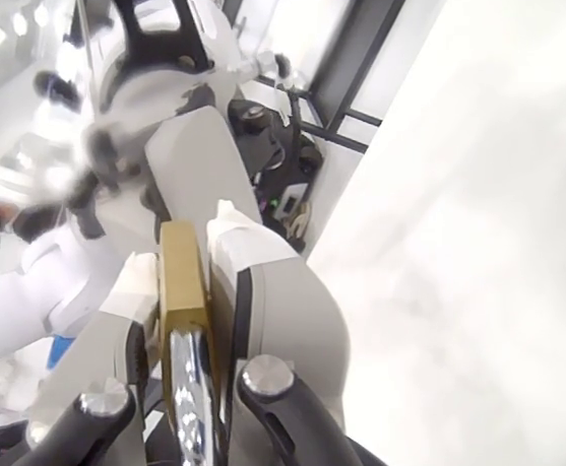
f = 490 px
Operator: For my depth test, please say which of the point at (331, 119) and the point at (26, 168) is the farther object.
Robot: The point at (26, 168).
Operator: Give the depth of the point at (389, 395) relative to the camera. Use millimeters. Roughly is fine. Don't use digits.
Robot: Three hundred seventy-three millimetres.
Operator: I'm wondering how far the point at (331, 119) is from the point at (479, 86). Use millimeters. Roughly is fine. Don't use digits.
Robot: Nine hundred fifty millimetres.
